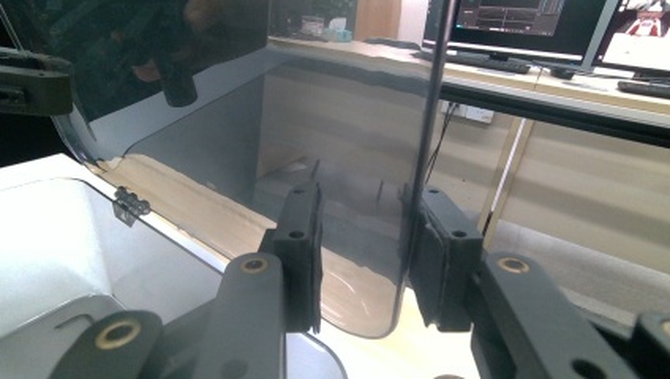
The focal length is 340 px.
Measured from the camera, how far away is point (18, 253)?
0.21 metres

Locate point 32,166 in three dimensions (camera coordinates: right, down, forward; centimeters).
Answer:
(-38.0, -2.8, 42.9)

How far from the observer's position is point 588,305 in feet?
4.14

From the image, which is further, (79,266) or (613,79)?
(613,79)

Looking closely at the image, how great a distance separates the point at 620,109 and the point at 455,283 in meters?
0.95

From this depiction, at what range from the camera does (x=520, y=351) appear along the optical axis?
0.175 ft

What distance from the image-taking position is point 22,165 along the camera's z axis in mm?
431

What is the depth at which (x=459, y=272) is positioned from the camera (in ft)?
0.25

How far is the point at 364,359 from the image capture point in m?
0.23

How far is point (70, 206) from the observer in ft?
0.73

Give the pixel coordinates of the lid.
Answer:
(348, 166)

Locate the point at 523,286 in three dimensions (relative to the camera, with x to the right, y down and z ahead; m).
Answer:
(0.035, 0.018, 0.063)

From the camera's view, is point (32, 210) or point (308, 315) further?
point (32, 210)

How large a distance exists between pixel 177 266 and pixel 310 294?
0.415ft

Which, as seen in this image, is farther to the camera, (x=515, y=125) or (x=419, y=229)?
(x=515, y=125)

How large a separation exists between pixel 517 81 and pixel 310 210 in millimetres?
1175

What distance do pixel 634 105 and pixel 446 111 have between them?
1.646ft

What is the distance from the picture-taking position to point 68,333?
227 mm

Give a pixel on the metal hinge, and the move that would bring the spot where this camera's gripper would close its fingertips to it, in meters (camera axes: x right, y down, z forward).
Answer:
(130, 206), offset (-0.126, 0.003, 0.084)
